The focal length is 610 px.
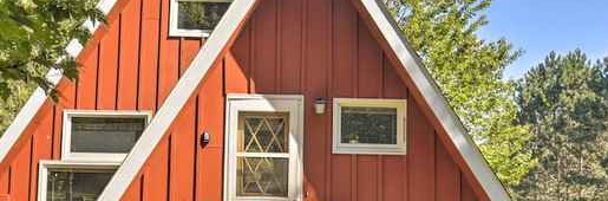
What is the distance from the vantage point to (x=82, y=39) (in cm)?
358

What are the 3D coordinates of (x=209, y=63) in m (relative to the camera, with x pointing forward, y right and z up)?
(5.43, -0.84, 0.33)

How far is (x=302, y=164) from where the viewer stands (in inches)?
228

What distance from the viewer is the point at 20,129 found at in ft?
20.1

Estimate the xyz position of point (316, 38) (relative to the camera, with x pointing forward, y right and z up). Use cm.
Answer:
(605, 13, 61)

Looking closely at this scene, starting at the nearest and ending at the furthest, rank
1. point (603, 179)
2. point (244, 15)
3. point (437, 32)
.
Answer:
1. point (244, 15)
2. point (437, 32)
3. point (603, 179)

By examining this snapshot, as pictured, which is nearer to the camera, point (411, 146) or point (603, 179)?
point (411, 146)

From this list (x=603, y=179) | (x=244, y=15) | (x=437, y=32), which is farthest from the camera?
(x=603, y=179)

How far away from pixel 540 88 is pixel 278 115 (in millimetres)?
35362

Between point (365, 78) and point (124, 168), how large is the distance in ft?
7.88

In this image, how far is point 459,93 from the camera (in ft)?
46.8

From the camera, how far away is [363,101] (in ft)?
19.5

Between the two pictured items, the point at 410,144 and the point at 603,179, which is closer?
the point at 410,144

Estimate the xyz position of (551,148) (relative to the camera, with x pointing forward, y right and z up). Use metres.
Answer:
(36.29, 14.34, -2.76)

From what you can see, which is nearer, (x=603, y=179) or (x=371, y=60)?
(x=371, y=60)

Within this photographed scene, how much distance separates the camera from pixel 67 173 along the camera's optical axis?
6248 millimetres

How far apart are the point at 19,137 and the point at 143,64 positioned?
145 centimetres

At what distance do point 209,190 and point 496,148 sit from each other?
36.5 feet

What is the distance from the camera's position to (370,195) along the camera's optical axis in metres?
5.78

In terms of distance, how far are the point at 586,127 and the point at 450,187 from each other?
32361 millimetres

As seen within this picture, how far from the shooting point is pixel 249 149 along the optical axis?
5867 millimetres

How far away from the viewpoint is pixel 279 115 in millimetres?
5943

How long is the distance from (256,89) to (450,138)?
1856 mm
